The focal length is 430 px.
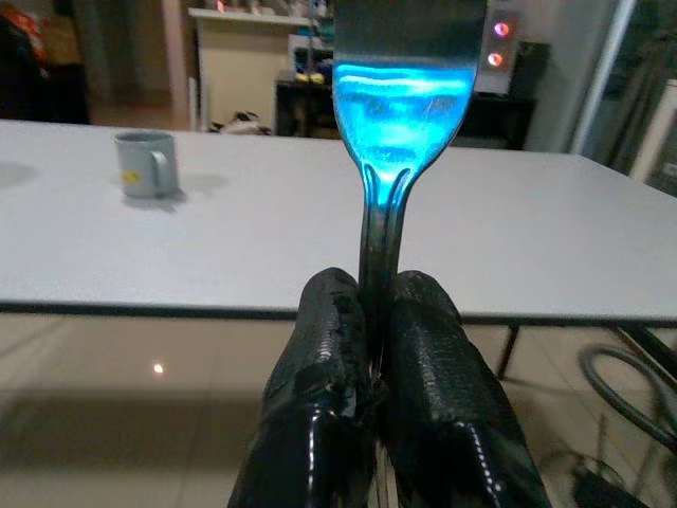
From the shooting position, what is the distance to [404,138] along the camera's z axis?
102 millimetres

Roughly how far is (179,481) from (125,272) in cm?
70.9

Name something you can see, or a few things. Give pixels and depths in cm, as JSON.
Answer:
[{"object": "blue handle", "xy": [402, 95], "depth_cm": 10.3}]

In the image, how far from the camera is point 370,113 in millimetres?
104

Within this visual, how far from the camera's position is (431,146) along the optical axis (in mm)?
101

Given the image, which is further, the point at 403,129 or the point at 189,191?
the point at 189,191

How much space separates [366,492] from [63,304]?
0.39 metres

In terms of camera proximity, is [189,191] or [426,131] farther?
[189,191]

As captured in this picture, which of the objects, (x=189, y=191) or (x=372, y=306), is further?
(x=189, y=191)

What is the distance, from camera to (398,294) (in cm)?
8.8

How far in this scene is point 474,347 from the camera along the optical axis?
0.07 m

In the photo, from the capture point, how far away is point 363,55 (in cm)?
10.5

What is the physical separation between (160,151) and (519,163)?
2.431 feet

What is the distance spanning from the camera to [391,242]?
92 mm

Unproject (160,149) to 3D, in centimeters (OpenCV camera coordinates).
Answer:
(-23.2, -13.1, 56.0)

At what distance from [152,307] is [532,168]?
2.704 feet

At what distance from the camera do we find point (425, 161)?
100 mm

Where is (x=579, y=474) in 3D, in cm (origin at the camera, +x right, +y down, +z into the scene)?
(57.7, 53.6, 102.5)
